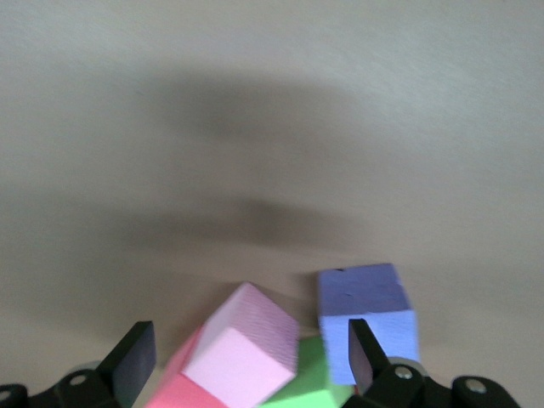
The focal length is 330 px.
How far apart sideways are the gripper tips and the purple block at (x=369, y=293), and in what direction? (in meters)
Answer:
Best guess: 0.079 meters right.
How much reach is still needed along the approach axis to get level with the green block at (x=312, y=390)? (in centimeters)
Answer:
Close to 7.1 centimeters.
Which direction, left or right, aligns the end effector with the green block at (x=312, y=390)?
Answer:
Easy: right.
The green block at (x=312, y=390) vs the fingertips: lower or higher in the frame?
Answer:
The green block at (x=312, y=390) is lower in the frame.
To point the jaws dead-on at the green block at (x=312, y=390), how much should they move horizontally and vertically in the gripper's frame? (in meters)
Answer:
Shift 0.040 meters right and 0.088 meters down.
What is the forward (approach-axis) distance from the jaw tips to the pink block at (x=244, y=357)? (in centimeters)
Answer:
Around 6.6 centimeters to go.
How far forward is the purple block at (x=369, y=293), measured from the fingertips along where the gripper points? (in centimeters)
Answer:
Roughly 6.7 centimeters ahead of the tips.
